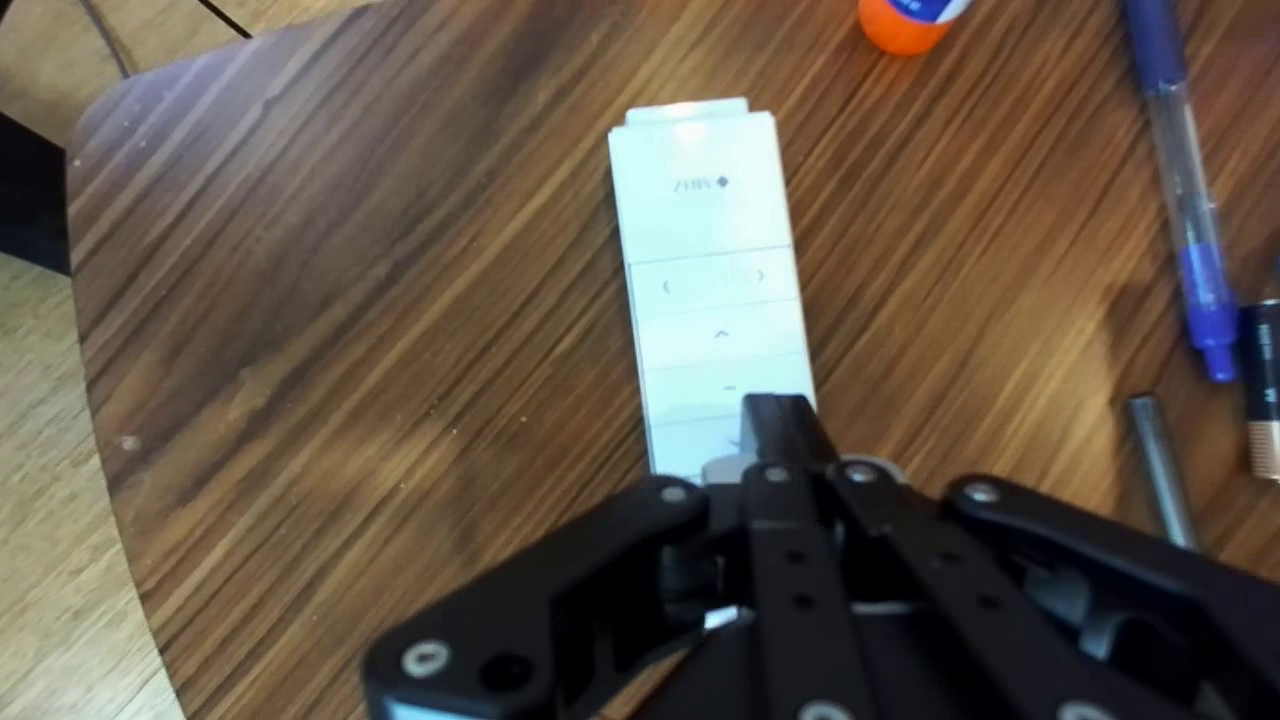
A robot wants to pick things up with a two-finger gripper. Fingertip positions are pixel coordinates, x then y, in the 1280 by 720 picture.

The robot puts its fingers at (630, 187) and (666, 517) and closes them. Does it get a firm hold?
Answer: No

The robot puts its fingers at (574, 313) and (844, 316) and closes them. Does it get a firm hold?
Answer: Yes

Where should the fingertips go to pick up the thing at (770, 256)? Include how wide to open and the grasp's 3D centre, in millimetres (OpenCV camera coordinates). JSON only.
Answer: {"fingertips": [[584, 294], [826, 268]], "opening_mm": 66, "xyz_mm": [17, -23, 198]}

